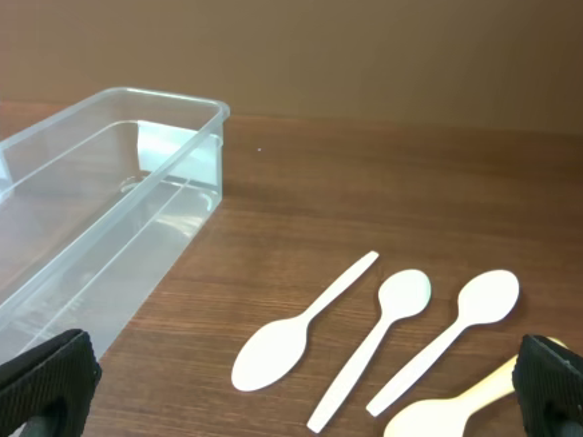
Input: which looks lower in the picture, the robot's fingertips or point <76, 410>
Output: point <76, 410>
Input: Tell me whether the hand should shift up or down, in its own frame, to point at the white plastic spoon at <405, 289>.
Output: down
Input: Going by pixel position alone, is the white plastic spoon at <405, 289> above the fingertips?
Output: yes
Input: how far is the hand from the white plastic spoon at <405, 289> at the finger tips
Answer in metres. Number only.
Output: 0.274
